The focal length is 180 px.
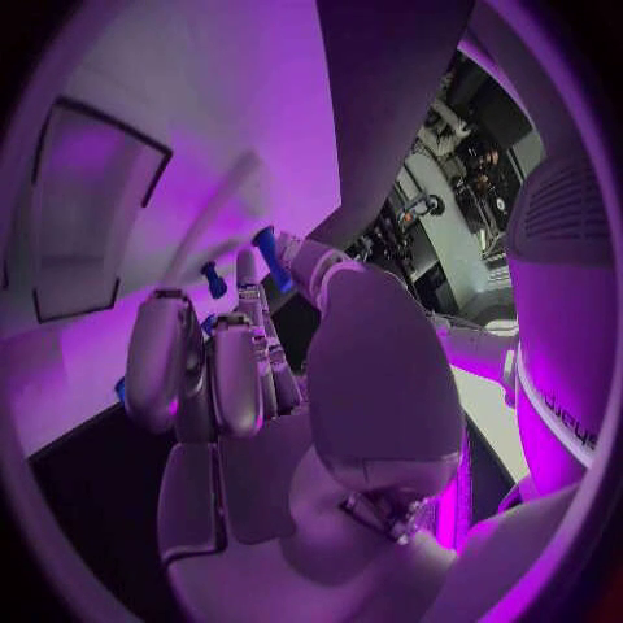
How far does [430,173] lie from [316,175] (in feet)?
9.374

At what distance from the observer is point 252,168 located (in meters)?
0.081

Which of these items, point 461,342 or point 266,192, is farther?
point 461,342

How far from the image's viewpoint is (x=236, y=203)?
92 mm

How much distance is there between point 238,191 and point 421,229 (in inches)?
70.10

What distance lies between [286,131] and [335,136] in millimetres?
46

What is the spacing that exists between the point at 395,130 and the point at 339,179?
3.09 inches

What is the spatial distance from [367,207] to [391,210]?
262mm

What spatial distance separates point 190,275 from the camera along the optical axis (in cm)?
10.8

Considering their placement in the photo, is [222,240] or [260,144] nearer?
[260,144]

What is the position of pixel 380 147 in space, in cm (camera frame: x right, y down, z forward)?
(8.0, -14.3, 14.7)

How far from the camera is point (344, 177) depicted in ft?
0.521

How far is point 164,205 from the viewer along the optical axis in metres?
0.058

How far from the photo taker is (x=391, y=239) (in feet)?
1.684

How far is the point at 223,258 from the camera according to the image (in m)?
0.127

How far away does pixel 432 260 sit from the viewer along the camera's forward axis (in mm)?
1278

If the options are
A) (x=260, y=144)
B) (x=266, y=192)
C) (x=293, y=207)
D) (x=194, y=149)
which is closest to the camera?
(x=194, y=149)

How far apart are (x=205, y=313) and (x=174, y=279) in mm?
92

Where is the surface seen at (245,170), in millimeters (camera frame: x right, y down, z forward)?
(-33, -61, 79)

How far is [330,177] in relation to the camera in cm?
14.2

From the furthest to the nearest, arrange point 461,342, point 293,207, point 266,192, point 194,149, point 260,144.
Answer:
point 461,342 → point 293,207 → point 266,192 → point 260,144 → point 194,149

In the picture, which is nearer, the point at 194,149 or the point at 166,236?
the point at 194,149

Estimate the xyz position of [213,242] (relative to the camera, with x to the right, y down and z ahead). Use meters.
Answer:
(-0.062, -0.037, 0.102)
